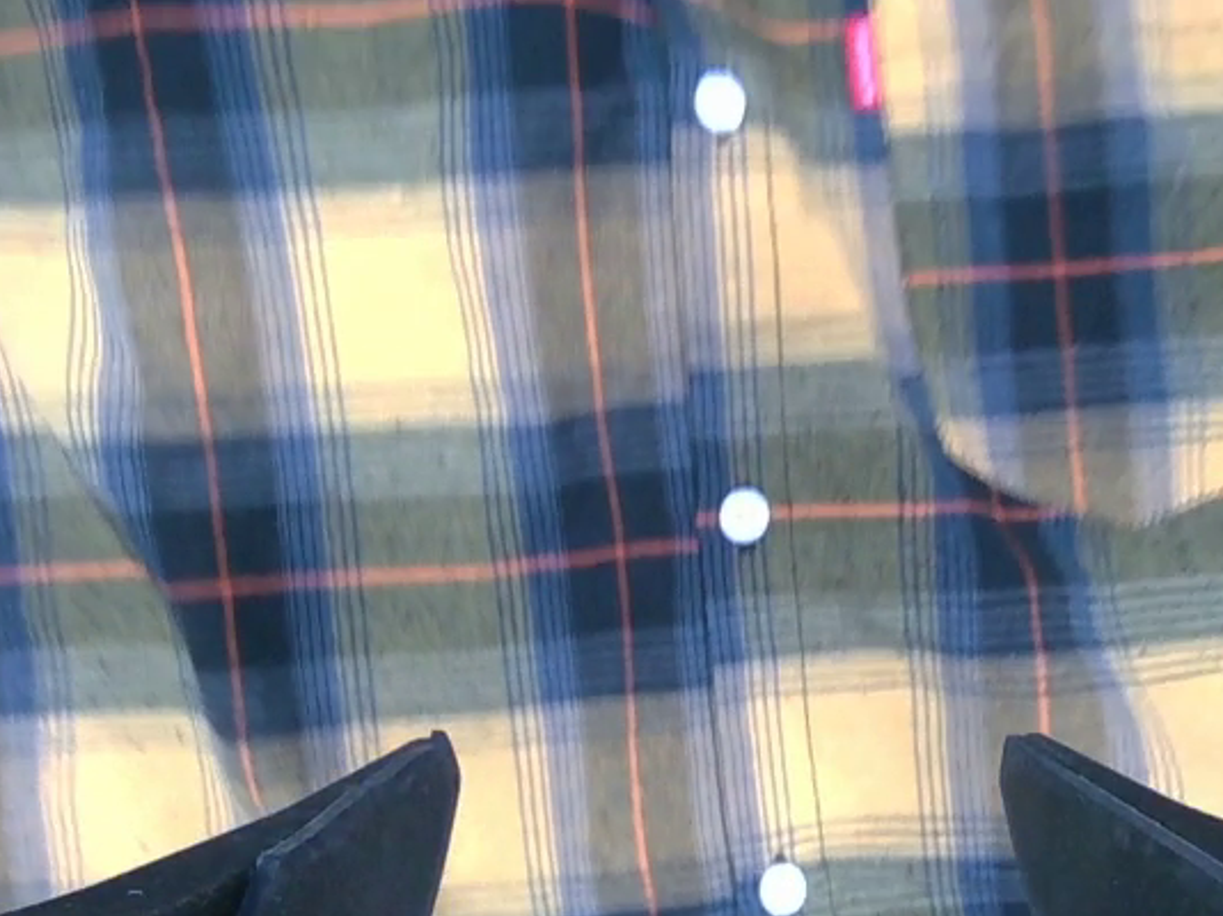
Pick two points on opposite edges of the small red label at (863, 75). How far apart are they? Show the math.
Actual size ≈ 2.5 cm
Edge pixels: (857, 16), (867, 110)
Apparent size = √((867 - 857)² + (110 - 16)²) = 95 px
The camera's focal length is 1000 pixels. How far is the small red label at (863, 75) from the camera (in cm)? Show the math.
Distance from the camera = focal length · actual size / apparent size = 1000 · 2.5 / 95 = 26.3 cm
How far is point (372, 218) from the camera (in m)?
0.25
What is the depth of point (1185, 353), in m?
0.26
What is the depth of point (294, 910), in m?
0.09
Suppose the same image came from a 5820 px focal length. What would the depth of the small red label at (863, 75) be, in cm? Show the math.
Distance from the camera = focal length · actual size / apparent size = 5820 · 2.5 / 95 = 153.2 cm
